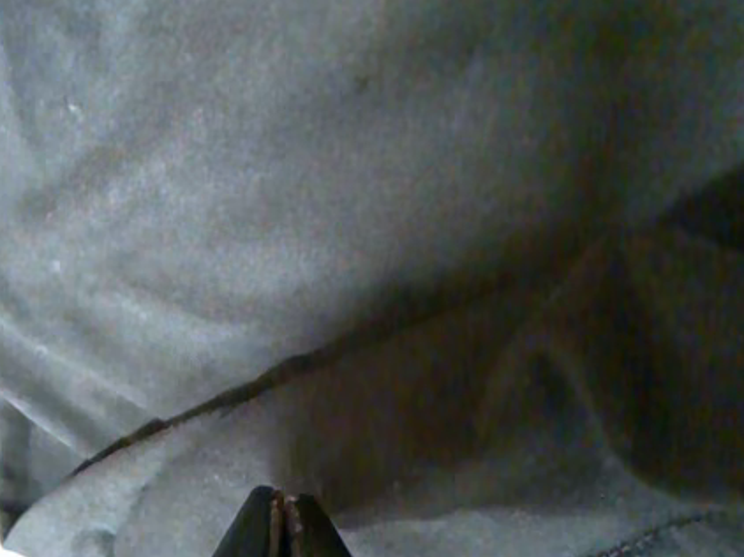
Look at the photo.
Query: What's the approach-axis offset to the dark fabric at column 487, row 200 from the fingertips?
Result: 2.3 cm.
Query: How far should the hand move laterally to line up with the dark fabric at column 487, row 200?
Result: Right by 3.4 cm.
